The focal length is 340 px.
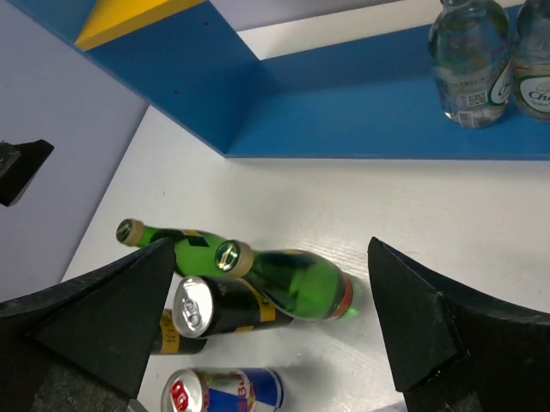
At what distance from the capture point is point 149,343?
123 mm

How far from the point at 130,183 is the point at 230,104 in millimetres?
318

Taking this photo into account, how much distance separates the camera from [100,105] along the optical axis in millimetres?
752

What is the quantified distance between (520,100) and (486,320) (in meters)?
0.339

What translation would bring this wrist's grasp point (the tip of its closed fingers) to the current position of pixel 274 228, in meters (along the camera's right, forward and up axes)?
(-0.005, 0.327, -0.016)

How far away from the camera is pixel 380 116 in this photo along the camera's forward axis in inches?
17.23

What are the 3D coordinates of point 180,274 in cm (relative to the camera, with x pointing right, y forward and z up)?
(-11.6, 38.3, -8.0)

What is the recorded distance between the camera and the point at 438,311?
7.9 centimetres

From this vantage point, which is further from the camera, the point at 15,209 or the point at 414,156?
the point at 15,209

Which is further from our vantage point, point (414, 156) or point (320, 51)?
point (320, 51)

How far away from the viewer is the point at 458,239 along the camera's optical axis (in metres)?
0.344

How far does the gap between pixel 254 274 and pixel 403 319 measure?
0.590 feet

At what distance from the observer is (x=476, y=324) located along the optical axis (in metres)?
0.063

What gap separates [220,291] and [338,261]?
158 millimetres

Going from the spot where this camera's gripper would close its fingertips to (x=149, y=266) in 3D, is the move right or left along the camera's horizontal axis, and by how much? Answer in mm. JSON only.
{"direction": "left", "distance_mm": 43}

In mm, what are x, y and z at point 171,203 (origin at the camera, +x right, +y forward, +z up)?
(-205, 627, 1)

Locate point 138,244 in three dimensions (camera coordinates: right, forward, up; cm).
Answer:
(-14.6, 34.3, -4.1)

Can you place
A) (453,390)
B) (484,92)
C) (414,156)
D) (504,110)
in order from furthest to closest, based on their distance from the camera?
(414,156), (504,110), (484,92), (453,390)

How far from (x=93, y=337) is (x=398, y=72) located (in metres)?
0.465

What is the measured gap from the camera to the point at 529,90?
294 millimetres

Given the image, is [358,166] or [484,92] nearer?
[484,92]

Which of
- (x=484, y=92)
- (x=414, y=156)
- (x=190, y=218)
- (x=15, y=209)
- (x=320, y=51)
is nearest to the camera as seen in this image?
(x=484, y=92)

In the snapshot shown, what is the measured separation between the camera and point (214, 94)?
1.787 feet

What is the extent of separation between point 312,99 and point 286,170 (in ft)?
0.385

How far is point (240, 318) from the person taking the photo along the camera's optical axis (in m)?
0.321

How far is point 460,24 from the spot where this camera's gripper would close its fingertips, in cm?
24.9

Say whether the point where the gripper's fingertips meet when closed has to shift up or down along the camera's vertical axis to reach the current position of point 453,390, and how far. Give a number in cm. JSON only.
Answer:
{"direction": "down", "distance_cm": 2.3}
